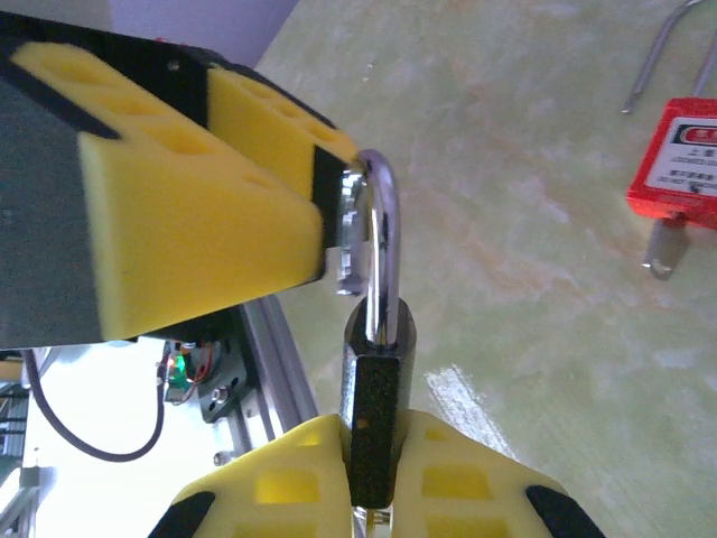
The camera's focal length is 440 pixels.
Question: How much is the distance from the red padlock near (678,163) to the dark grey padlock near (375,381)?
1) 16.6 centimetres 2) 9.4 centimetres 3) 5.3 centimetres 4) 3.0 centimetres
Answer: 1

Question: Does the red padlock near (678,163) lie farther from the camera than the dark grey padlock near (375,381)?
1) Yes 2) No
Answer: 1

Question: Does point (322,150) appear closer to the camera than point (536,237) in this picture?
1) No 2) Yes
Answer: 2

